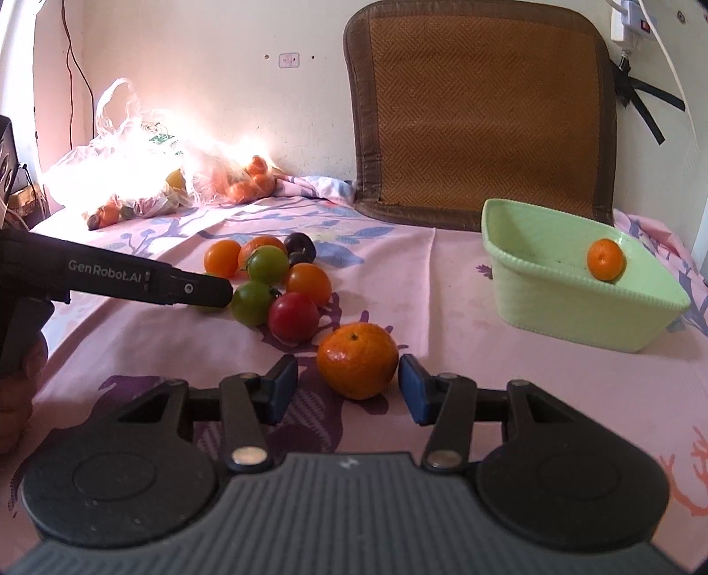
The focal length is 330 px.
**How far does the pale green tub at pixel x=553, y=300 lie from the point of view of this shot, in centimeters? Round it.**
17 centimeters.

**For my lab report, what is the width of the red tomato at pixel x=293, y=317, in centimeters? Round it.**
It's about 3 centimeters across.

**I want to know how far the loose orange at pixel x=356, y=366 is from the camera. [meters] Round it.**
Looks like 0.14 meters.

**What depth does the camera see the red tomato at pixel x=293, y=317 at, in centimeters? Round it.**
About 18 centimeters from the camera.

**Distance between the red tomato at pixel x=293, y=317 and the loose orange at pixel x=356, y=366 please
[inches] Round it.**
It comes to 2 inches.

